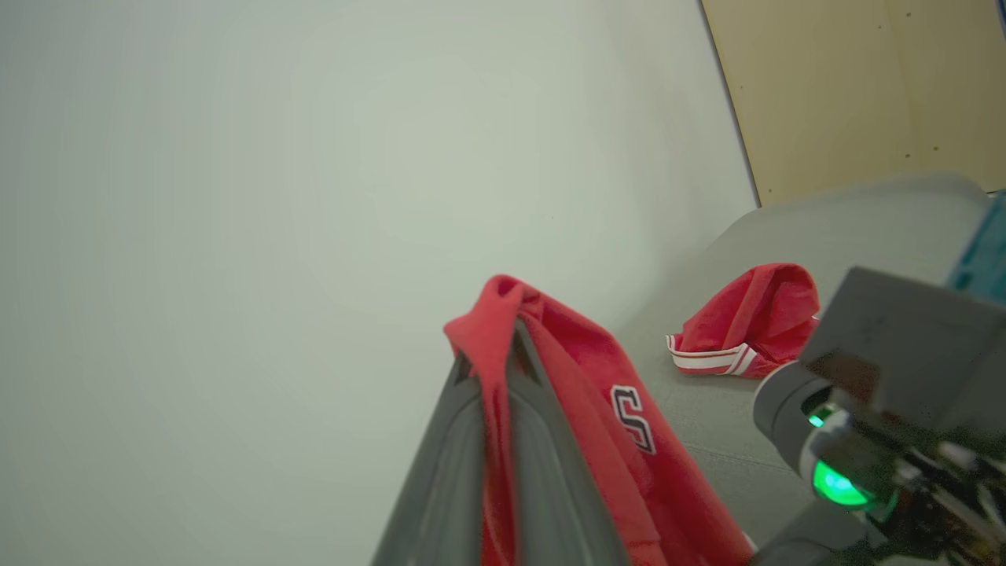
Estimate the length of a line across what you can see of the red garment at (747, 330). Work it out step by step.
Actual size ~ 18.3 cm
Endpoints: (686, 373), (814, 285)
Apparent size = sqrt((814 - 686)**2 + (373 - 285)**2) = 155 px
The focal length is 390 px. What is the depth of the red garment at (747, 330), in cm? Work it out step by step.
Depth = focal length * actual size / apparent size = 390 * 18.3 / 155 = 46.0 cm
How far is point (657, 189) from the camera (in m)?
1.280
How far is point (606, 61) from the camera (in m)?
1.180
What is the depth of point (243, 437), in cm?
57.3
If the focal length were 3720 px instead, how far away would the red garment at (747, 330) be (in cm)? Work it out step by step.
Depth = focal length * actual size / apparent size = 3720 * 18.3 / 155 = 439.2 cm
